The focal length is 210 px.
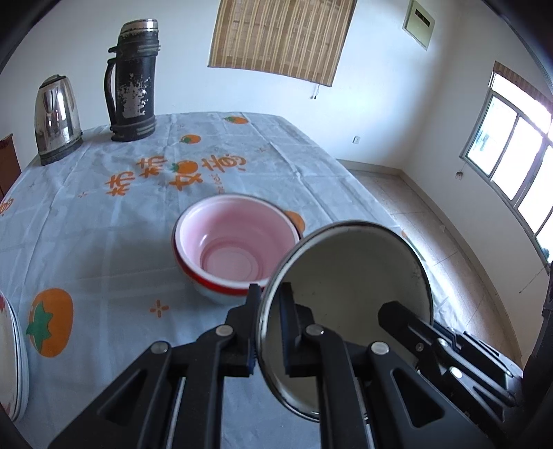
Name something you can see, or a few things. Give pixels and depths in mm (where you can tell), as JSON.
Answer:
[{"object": "shiny kettle", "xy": [57, 117]}, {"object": "red band", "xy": [221, 288]}, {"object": "table", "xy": [86, 221]}, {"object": "tall black flask", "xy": [133, 83], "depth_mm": 315}]

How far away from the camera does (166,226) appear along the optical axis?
0.860 ft

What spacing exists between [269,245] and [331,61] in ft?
7.052

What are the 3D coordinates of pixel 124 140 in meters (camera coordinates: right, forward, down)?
(-0.377, 0.410, -0.247)

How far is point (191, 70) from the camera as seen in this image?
3.966 ft

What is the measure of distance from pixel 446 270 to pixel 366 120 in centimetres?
192.7

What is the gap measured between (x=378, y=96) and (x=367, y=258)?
2.654 m

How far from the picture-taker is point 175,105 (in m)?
1.380

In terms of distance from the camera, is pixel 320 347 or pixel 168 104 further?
pixel 168 104

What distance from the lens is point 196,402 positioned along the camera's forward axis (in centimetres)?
4.3

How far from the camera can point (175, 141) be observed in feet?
1.454

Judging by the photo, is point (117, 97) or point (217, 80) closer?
point (117, 97)

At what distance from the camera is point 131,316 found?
0.172 meters

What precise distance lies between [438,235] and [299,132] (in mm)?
2496

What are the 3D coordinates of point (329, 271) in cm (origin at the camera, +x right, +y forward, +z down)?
(3.7, 12.9, 2.3)

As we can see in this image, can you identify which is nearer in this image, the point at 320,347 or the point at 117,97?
the point at 320,347

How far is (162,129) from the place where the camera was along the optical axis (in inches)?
19.29

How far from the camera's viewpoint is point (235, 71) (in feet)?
4.399
